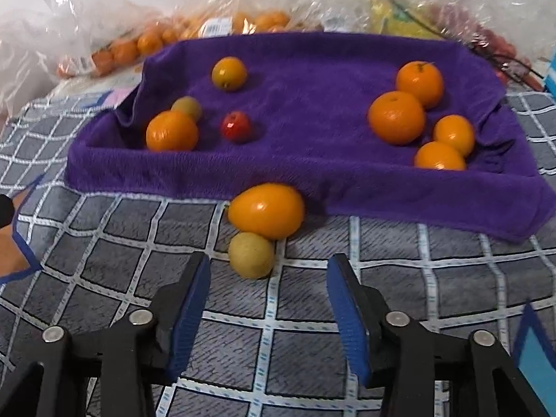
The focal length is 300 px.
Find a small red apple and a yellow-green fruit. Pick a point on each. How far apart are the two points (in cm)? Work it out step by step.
Small red apple: pixel (235, 126), depth ≈ 22.2 cm
Yellow-green fruit: pixel (252, 255), depth ≈ 15.0 cm
Offset across the image ≈ 8.0 cm
Depth offset = 22.2 − 15.0 = 7.2 cm
Distance = √(offset across the image² + depth offset²) = √(8.0² + 7.2²) = 10.8 cm
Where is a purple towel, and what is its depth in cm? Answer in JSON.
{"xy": [309, 91], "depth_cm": 27.1}
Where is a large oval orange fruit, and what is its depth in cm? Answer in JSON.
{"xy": [397, 117], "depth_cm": 19.3}
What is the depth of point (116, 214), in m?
0.20
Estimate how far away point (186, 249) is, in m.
0.17
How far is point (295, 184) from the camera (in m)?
0.17
